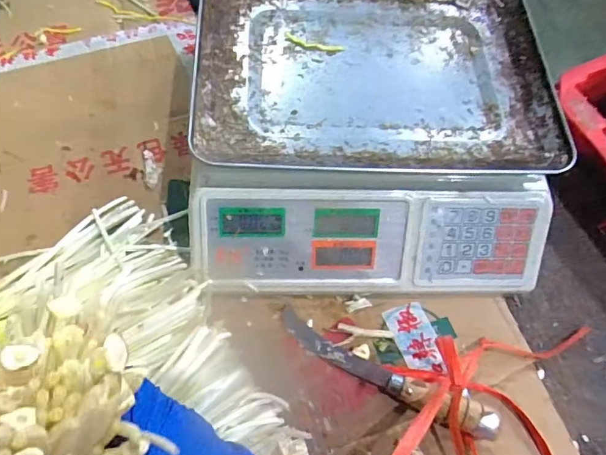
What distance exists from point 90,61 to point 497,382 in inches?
22.48

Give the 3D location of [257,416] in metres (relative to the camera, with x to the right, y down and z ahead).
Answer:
(-0.036, 0.148, 0.357)

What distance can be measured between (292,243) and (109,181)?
224 mm

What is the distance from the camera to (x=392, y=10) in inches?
18.22

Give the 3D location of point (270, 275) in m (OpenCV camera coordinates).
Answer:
(-0.031, 0.045, 0.425)

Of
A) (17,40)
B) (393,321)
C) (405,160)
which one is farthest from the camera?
(17,40)

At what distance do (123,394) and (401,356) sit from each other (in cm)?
28.2

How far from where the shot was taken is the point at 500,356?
44.9cm

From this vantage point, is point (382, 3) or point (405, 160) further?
point (382, 3)

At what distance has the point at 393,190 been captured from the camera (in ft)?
1.322

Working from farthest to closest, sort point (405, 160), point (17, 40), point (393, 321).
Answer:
point (17, 40) > point (393, 321) > point (405, 160)

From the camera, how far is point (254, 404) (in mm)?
358

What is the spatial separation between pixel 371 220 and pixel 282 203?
8.2cm

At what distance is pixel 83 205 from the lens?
1.562 ft

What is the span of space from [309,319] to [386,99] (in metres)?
0.220

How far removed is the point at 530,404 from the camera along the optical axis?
420 mm

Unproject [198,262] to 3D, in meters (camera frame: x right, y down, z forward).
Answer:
(-0.095, 0.032, 0.411)

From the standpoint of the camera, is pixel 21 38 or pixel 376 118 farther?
pixel 21 38

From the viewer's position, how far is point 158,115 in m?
0.526

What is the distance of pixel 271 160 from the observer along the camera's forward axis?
0.370m

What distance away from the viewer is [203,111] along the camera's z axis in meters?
0.386

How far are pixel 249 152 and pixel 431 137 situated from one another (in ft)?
0.525

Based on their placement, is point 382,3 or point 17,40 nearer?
point 382,3
